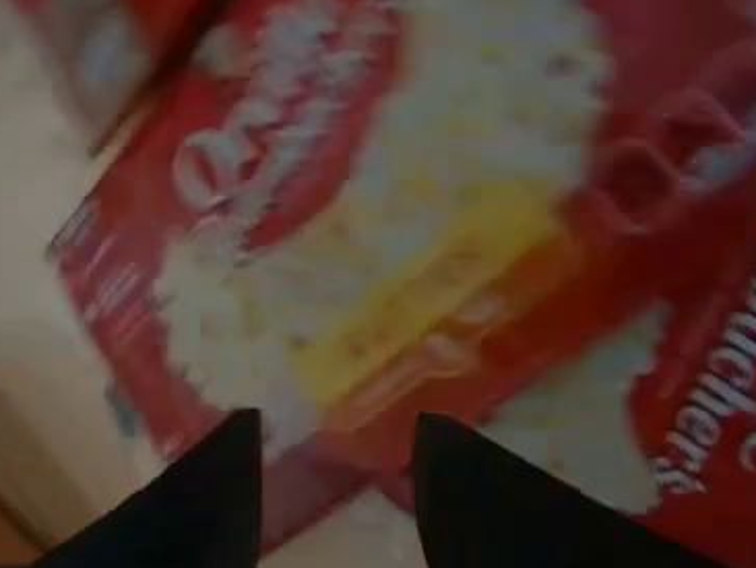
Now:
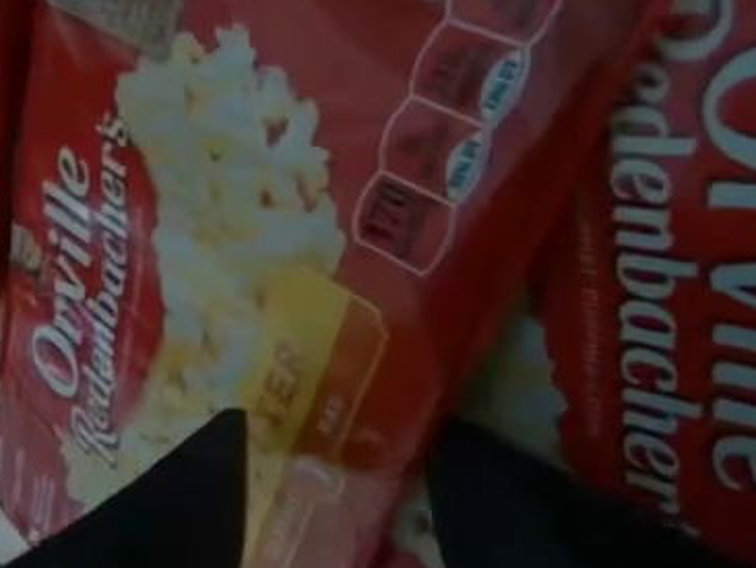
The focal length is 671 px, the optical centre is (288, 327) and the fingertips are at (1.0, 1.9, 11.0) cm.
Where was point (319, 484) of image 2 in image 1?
[441, 361]
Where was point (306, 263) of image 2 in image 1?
[528, 185]
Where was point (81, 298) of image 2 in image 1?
[271, 122]
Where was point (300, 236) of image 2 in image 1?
[538, 160]
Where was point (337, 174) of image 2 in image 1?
[602, 124]
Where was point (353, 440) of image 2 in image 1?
[497, 336]
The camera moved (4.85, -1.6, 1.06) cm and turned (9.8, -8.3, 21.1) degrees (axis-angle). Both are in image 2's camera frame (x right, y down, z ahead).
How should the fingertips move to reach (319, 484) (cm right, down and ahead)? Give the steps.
Same point in image 1: (441, 361)
Lens distortion: small
Without the rotation = (441, 361) rotated by (-9.8, 8.3, -21.1) degrees = (573, 400)
Shift in x = 573 - 319 = 254 px
Pixels from centre = 573 - 288 = 285 px
Depth = (focal length · move right - pixels from centre · move ahead) / shift = (671 · 4.85 - 285 · 1.06) / 254 = (3254.35 - 302.1) / 254 = 2952.25 / 254 = 11.6 cm
Right of the camera = (x - centre x) · depth / focal length = (319 - 288) · 11.6 / 671 = 0.5 cm
Down from the camera = (y - centre y) · depth / focal length = (484 - 327) · 11.6 / 671 = 2.7 cm
Offset = (right, down, depth) - fingertips = (0.5, 2.7, 11.6) - (1.0, 1.9, 11.0) = (-0.5, 0.8, 0.6) cm
Between the fingers? yes
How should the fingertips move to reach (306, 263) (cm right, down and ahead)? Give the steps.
Same point in image 1: (528, 185)
Lens distortion: small
Without the rotation = (528, 185) rotated by (-9.8, 8.3, -21.1) degrees = (582, 199)
Shift in x = 582 - 306 = 276 px
Pixels from centre = 582 - 288 = 294 px
Depth = (focal length · move right - pixels from centre · move ahead) / shift = (671 · 4.85 - 294 · 1.06) / 276 = (3254.35 - 311.64) / 276 = 2942.71 / 276 = 10.7 cm
Right of the camera = (x - centre x) · depth / focal length = (306 - 288) · 10.7 / 671 = 0.3 cm
Down from the camera = (y - centre y) · depth / focal length = (263 - 327) · 10.7 / 671 = -1.0 cm
Offset = (right, down, depth) - fingertips = (0.3, -1.0, 10.7) - (1.0, 1.9, 11.0) = (-0.7, -2.9, -0.3) cm
Between the fingers? no
